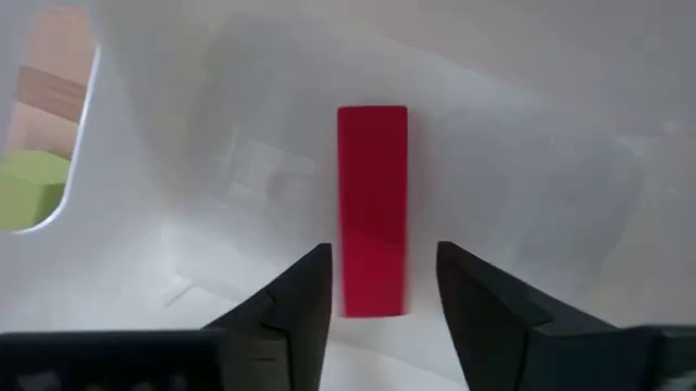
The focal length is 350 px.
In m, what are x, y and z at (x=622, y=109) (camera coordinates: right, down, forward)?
(0.106, -0.034, 0.138)

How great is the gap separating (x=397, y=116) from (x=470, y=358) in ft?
0.260

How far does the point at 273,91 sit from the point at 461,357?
11.8 centimetres

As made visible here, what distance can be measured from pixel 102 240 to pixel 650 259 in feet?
0.704

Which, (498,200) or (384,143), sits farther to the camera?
(498,200)

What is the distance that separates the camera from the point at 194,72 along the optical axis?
147 mm

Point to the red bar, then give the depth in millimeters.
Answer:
[371, 206], 128 millimeters

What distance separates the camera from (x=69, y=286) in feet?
0.366

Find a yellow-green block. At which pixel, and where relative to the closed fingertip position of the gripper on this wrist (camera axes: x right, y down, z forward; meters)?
(30, 187), offset (-0.130, -0.022, 0.019)

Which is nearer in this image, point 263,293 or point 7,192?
point 263,293

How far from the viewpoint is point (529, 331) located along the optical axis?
58 millimetres

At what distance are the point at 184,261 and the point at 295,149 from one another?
73 mm

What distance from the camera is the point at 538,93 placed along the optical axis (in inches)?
5.46

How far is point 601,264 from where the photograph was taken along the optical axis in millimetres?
148

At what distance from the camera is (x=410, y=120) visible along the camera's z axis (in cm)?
14.5

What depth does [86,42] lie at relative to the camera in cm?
15.3

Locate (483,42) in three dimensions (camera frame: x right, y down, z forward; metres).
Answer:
(0.050, -0.060, 0.137)

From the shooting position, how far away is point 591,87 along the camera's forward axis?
0.452ft

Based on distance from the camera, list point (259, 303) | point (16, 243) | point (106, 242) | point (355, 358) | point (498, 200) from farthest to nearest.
point (355, 358) > point (498, 200) > point (106, 242) > point (16, 243) > point (259, 303)
